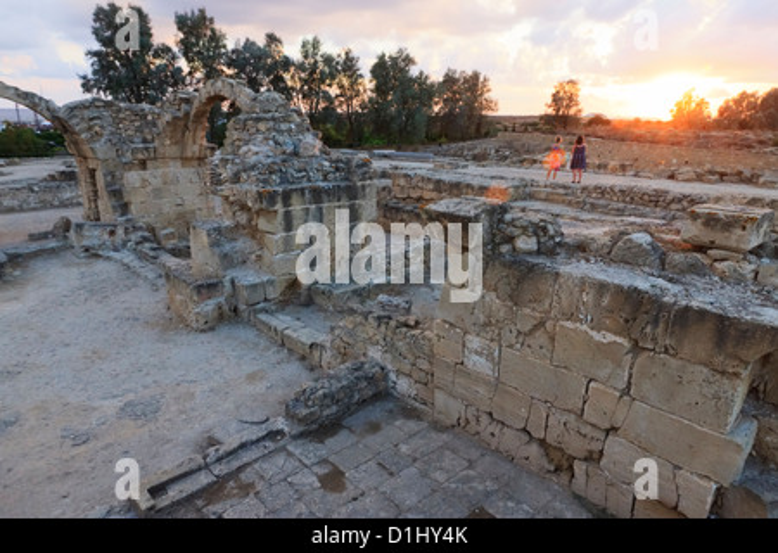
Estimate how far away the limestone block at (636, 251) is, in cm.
309.0
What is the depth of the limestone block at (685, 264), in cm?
303.1
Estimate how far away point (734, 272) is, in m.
3.13
